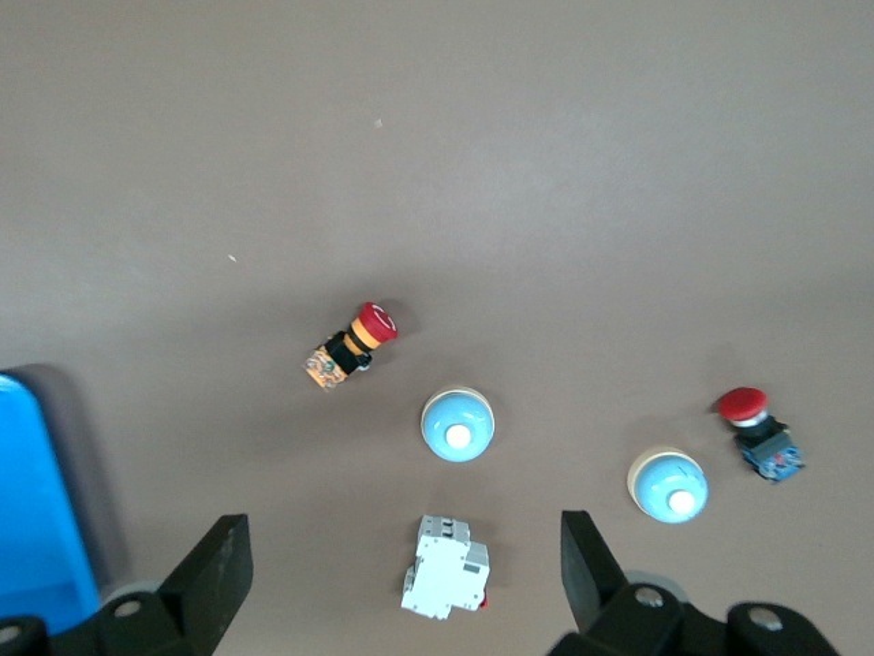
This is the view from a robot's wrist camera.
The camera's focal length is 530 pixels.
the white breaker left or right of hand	Right
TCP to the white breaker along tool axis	27cm
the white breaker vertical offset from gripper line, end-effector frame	Down by 19cm
